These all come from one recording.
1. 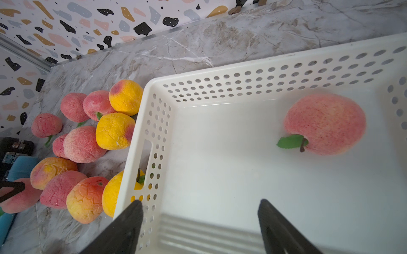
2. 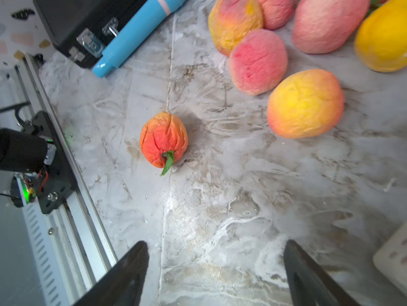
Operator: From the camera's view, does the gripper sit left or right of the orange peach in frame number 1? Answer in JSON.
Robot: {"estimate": "right"}
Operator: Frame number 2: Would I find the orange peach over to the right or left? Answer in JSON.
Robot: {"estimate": "right"}
